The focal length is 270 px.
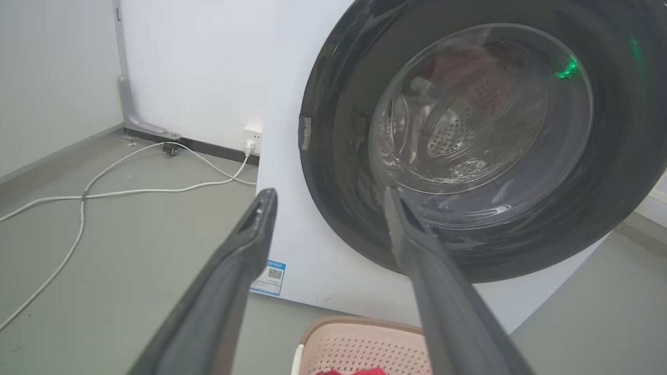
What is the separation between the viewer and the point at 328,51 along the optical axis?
0.327 meters

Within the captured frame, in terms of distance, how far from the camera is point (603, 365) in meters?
0.669

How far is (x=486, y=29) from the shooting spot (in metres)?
0.316

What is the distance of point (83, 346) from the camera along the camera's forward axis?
50.7 centimetres

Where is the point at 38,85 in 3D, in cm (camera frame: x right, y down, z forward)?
(-82.1, -28.1, 71.2)

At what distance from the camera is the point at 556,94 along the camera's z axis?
1.180 feet

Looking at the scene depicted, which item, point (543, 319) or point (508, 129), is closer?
point (508, 129)

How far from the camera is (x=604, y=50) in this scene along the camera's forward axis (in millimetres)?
292

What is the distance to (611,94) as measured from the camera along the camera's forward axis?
0.317 metres

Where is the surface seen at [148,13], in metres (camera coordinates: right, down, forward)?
(-0.628, -0.590, 0.885)

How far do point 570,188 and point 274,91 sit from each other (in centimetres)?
46.1

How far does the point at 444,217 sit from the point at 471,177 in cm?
8.7

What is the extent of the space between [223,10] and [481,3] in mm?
857

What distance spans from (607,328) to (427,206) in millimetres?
819

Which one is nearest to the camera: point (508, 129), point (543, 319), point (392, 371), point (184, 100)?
point (508, 129)

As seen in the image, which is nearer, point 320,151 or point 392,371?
point 320,151

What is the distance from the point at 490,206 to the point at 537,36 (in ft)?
0.868

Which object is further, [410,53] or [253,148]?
[253,148]

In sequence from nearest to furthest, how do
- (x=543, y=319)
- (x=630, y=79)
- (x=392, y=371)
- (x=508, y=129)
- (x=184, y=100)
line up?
(x=630, y=79)
(x=508, y=129)
(x=392, y=371)
(x=543, y=319)
(x=184, y=100)

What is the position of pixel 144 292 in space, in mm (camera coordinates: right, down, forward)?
(-431, 241, 622)

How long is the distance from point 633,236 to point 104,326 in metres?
2.064

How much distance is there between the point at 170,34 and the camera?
3.017ft

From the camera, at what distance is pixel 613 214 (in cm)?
38.2
